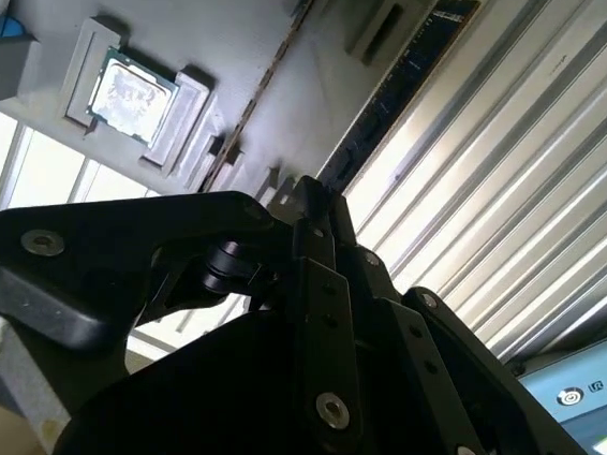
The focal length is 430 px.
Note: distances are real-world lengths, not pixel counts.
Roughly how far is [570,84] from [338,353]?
0.747ft

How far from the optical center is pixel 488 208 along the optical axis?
261 millimetres

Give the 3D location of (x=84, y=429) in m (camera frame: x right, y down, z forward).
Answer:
(-0.028, 0.026, 0.055)

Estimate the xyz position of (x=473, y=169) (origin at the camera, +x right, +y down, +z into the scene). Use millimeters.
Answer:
(100, -35, 249)

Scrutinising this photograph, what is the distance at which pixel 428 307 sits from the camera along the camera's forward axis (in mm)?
108

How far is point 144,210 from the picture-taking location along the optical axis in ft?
0.30

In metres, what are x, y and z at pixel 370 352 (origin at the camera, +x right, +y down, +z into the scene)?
(0.014, 0.026, 0.089)

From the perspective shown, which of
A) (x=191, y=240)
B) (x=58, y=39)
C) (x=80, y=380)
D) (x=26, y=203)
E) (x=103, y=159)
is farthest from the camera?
(x=26, y=203)

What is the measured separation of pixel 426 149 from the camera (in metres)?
0.24

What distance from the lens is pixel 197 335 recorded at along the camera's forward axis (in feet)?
1.02

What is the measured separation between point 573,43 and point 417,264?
0.15 metres

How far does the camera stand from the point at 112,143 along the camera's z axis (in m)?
0.23

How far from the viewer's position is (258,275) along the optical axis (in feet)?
0.36

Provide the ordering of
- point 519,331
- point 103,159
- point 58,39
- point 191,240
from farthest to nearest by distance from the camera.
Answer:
point 519,331
point 103,159
point 58,39
point 191,240

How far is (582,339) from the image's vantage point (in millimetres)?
313

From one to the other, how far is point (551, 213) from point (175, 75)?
0.24 meters

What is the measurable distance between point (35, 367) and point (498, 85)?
239 mm

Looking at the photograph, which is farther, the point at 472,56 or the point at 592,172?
the point at 592,172

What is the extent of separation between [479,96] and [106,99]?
0.20 meters

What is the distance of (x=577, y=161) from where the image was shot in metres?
0.25

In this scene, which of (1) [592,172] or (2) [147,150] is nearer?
(2) [147,150]

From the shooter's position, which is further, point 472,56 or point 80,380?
point 472,56

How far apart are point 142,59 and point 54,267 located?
0.17 m
